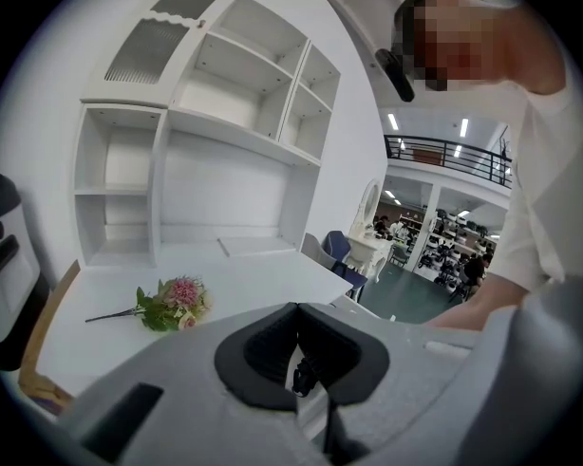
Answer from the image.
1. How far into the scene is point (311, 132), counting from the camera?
Estimated at 72.8 centimetres.
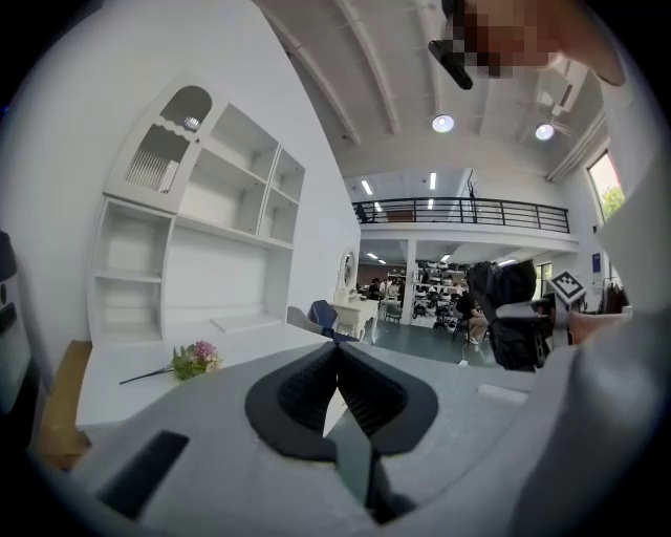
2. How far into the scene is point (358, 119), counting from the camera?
Estimated at 404.1 centimetres.
